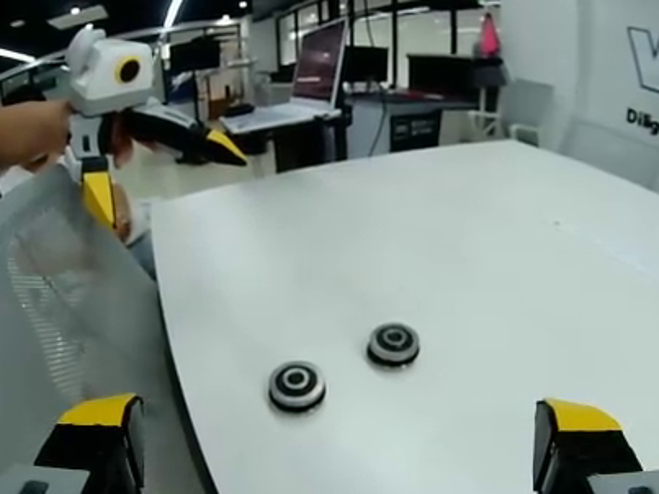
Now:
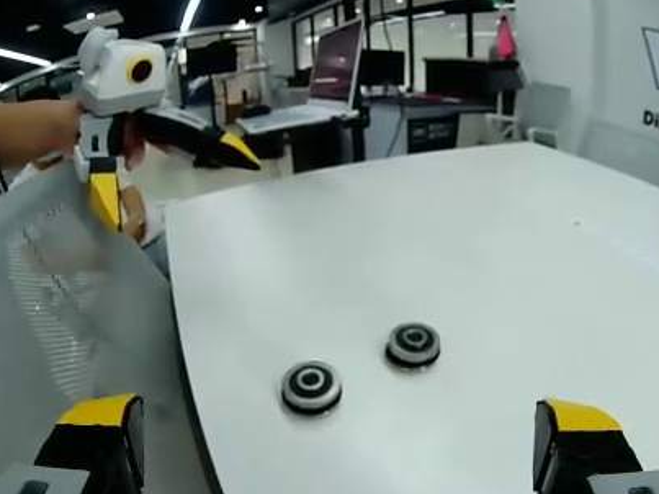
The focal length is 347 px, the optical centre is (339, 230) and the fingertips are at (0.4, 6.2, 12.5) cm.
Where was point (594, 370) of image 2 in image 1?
[576, 368]
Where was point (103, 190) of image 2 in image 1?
[97, 190]
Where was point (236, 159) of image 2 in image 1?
[222, 155]
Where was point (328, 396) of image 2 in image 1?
[313, 395]
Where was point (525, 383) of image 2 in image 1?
[511, 383]
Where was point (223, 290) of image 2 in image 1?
[208, 289]
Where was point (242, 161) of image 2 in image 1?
[228, 156]
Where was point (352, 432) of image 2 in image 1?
[336, 430]
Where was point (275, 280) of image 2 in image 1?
[258, 278]
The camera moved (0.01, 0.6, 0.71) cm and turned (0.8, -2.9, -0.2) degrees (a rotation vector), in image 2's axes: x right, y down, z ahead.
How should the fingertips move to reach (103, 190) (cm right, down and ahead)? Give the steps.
In image 1: (97, 190)
Lens distortion: too large to triangulate
Estimated depth ≈ 23.4 cm
Right of the camera ≈ -19.2 cm
Down from the camera ≈ -3.3 cm
From the fingertips = (right, down, depth) - fingertips = (-19.2, -3.3, 23.4) - (0.4, 6.2, 12.5) = (-19.6, -9.5, 10.9) cm
Would closing now pinch that exact spot? no
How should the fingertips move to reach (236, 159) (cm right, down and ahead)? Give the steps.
In image 1: (222, 155)
Lens distortion: small
Corrected for the turn = (222, 155) rotated by (-0.8, 2.9, 0.2) degrees = (242, 161)
Shift in x = 242 - 236 = 6 px, too small to triangulate
Estimated depth ≈ 29.3 cm
Right of the camera ≈ -9.1 cm
Down from the camera ≈ -6.3 cm
From the fingertips = (right, down, depth) - fingertips = (-9.1, -6.3, 29.3) - (0.4, 6.2, 12.5) = (-9.5, -12.5, 16.8) cm
Would closing now pinch that exact spot? no
